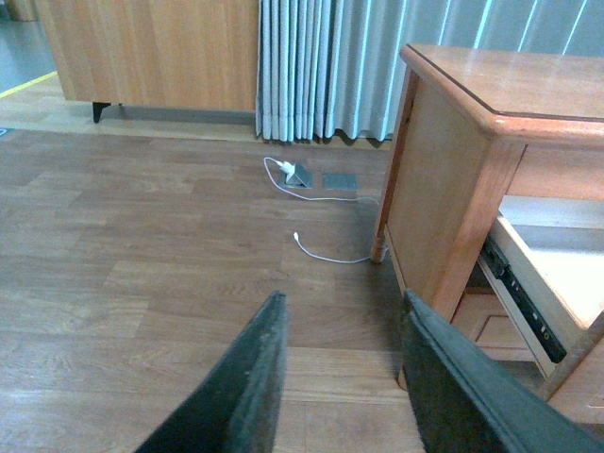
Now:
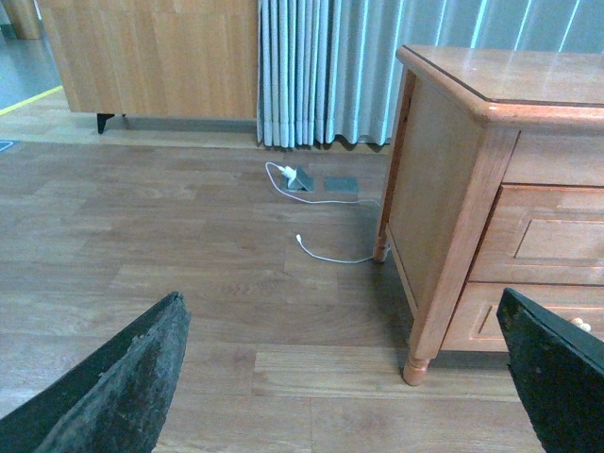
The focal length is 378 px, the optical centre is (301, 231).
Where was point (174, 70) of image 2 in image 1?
[171, 60]
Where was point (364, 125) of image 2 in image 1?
[365, 121]
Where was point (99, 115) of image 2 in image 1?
[95, 104]
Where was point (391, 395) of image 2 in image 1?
[385, 401]
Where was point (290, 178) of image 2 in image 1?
[288, 174]
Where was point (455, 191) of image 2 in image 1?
[457, 202]
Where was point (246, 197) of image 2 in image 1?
[244, 193]
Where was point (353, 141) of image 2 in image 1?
[353, 135]
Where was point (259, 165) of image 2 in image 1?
[257, 159]
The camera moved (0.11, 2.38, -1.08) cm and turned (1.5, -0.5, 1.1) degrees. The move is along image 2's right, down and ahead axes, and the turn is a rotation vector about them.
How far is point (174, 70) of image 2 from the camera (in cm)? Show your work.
In image 1: (171, 60)
Lens distortion: small
Corrected for the turn = (171, 60) rotated by (-1.5, 0.5, -1.1) degrees = (173, 75)
Parallax in y = 75 - 70 = 5 px, too small to triangulate
Estimated depth ≈ 157.0 cm
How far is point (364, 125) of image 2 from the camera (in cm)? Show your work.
In image 1: (365, 121)
Lens distortion: small
Corrected for the turn = (365, 121) rotated by (-1.5, 0.5, -1.1) degrees = (366, 130)
Parallax in y = 130 - 125 = 5 px, too small to triangulate
Estimated depth ≈ 168.9 cm
